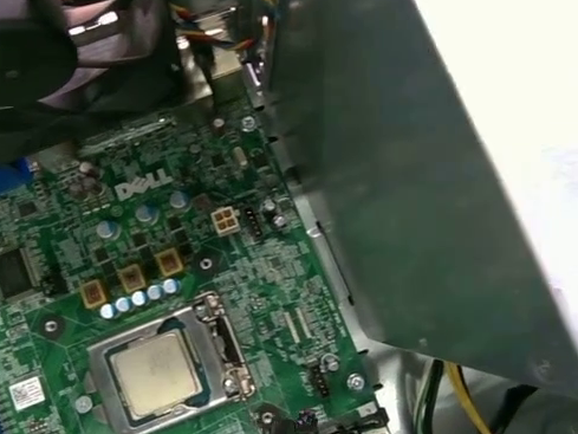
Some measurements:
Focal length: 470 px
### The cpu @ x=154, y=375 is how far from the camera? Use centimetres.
20.0 cm

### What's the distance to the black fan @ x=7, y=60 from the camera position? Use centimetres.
12.0 cm

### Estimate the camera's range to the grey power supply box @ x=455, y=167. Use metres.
0.098 m

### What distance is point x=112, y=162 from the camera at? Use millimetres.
221 mm

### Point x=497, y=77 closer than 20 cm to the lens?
yes

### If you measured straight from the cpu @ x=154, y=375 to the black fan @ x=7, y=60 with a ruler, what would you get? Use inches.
5.4 in

